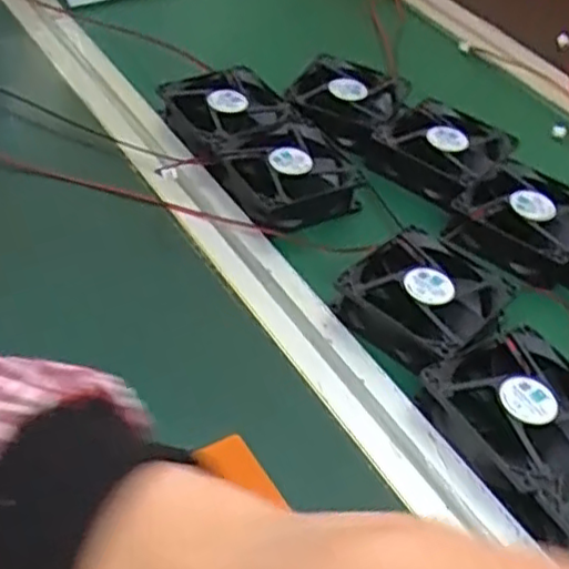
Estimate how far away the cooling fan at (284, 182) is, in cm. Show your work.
Endpoints: (210, 173), (360, 174)
Physical span ≈ 10.3 cm
Span in the image = √((360 − 210)² + (174 − 173)²) = 150 px
Focal length ≈ 730 px
Distance from the camera = focal length × physical span ÷ span in the image = 730 × 10.3 ÷ 150 = 50.1 cm
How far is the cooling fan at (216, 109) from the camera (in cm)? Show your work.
Endpoints: (169, 126), (270, 86)
Physical span ≈ 8.0 cm
Span in the image = √((270 − 169)² + (126 − 86)²) = 109 px
Distance from the camera = focal length × physical span ÷ span in the image = 730 × 8.0 ÷ 109 = 53.6 cm
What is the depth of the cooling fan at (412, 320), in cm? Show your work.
Endpoints: (361, 258), (482, 339)
Physical span ≈ 8.5 cm
Span in the image = √((482 − 361)² + (339 − 258)²) = 146 px
Distance from the camera = focal length × physical span ÷ span in the image = 730 × 8.5 ÷ 146 = 42.5 cm
